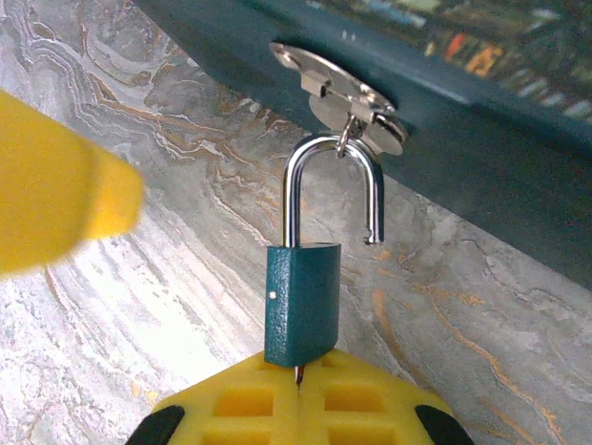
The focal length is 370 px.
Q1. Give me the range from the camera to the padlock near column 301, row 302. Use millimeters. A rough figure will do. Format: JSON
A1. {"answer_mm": 75}

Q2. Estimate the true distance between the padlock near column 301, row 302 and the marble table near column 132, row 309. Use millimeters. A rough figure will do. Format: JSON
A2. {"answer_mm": 89}

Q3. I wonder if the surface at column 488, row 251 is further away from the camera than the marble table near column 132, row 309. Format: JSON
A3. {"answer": false}

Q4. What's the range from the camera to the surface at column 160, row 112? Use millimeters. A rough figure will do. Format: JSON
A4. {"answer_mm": 145}

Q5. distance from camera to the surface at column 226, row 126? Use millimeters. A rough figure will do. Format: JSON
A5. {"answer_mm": 136}

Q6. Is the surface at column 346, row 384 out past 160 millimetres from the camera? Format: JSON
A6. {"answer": false}

